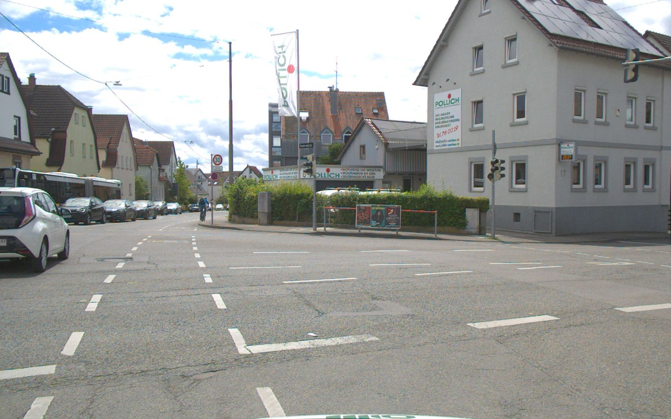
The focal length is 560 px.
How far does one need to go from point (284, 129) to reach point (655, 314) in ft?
181

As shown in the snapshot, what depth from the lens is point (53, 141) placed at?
49.1 m

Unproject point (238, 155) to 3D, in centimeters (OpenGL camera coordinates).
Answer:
(-573, 271, -3145)

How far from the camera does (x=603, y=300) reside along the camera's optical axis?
9.34 m

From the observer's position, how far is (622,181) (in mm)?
28328

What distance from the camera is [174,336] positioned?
590cm

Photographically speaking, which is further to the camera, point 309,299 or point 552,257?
point 552,257

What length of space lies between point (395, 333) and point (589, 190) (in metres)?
23.4

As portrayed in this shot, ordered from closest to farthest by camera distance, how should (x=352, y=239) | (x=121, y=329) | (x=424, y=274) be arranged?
(x=121, y=329), (x=424, y=274), (x=352, y=239)

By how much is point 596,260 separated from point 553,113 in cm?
1266

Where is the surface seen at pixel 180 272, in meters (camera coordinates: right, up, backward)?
(-2.92, -1.15, -10.28)

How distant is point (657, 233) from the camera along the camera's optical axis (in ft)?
94.4

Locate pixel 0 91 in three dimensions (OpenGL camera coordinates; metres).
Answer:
(-23.14, 7.44, -38.35)

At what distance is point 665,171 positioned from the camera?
30.1 metres

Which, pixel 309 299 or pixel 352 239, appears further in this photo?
pixel 352 239

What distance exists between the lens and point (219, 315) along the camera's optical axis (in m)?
6.96

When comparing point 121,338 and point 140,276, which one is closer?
point 121,338

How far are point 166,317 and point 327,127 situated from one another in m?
55.4

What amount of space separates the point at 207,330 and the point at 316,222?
60.7 feet

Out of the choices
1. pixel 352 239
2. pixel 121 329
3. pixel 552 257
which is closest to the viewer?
pixel 121 329

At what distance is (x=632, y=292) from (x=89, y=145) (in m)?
54.7

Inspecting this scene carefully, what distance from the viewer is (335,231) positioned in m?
23.4

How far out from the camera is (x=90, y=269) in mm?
10272
